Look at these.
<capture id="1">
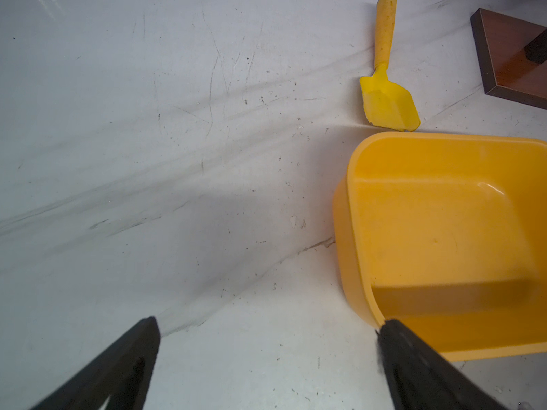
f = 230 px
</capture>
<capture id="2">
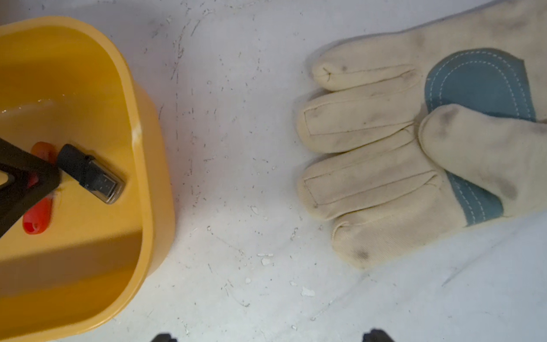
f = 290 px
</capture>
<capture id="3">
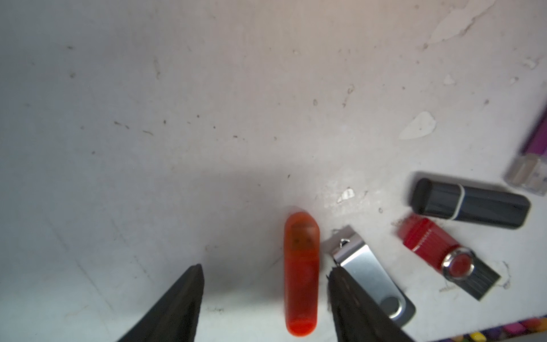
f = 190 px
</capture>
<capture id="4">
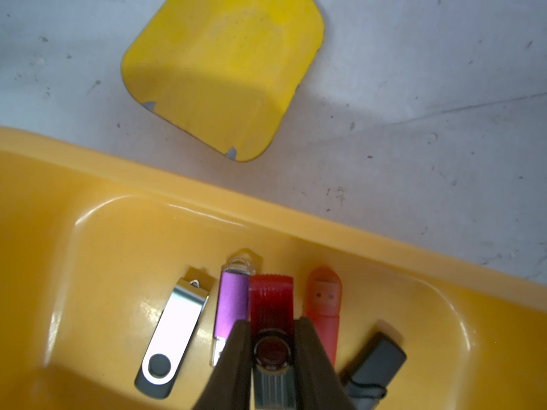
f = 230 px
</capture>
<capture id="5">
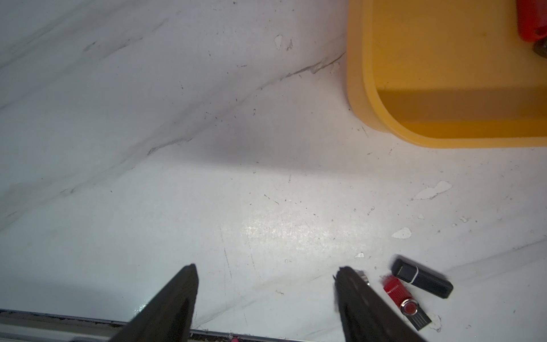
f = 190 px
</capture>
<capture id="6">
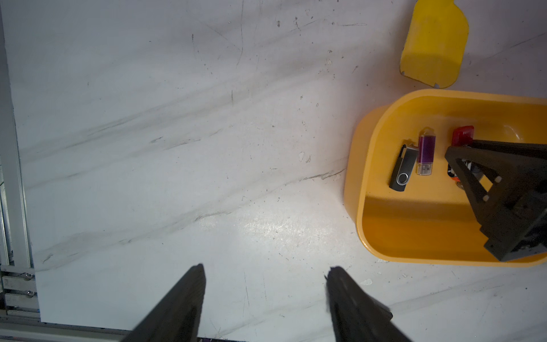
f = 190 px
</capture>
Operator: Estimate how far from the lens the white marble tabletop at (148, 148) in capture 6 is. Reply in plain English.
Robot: Roughly 23.9 cm from the viewpoint.
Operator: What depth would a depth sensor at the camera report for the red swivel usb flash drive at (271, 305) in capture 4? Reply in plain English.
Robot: I'd say 8.6 cm.
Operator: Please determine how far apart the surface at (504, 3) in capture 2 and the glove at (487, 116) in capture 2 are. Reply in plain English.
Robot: The distance is about 8.2 cm.
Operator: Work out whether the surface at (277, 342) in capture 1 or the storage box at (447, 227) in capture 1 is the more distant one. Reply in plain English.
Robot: My answer is the storage box at (447, 227) in capture 1.
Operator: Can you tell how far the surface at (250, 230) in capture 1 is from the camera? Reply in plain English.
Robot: Depth: 22.6 cm.
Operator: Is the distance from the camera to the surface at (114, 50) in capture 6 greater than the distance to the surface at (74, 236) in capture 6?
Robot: No.
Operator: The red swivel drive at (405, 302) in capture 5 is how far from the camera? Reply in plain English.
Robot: I'd say 18.8 cm.
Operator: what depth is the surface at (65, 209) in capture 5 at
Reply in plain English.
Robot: Close to 21.0 cm.
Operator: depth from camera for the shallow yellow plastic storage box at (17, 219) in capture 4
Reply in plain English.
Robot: Maybe 10.0 cm.
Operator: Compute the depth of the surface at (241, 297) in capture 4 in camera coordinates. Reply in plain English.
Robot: That's 11.6 cm.
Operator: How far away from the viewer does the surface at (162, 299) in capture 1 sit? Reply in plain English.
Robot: About 19.8 cm from the camera.
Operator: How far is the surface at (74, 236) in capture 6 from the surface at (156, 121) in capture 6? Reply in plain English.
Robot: It's about 19.1 cm.
